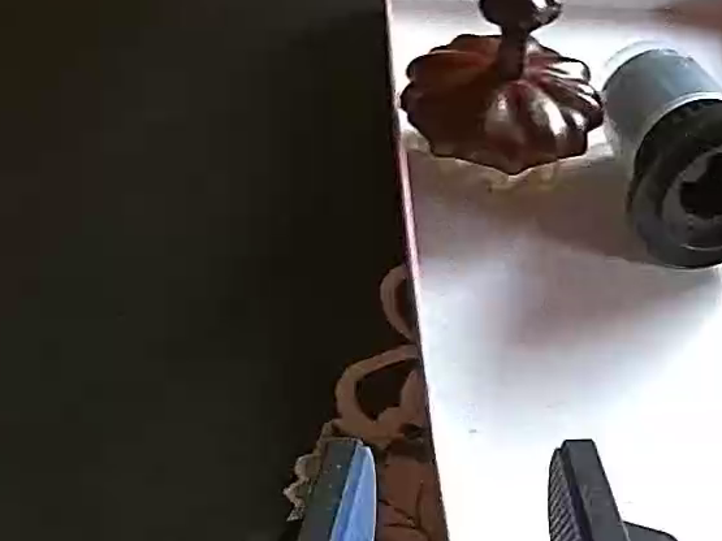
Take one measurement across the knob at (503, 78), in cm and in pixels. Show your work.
Actual size: about 5.5 cm
Opposite edges: (405, 117), (564, 54)
Size in pixels = sqrt((564 - 405)^2 + (117 - 54)^2) = 171 px
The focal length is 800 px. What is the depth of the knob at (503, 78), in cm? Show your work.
Distance from the camera = focal length * actual size / size in pixels = 800 * 5.5 / 171 = 25.7 cm
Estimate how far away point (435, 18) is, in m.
0.319
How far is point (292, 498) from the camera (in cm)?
18.3
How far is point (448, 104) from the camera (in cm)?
23.8
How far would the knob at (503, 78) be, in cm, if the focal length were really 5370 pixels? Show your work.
Distance from the camera = focal length * actual size / size in pixels = 5370 * 5.5 / 171 = 172.7 cm
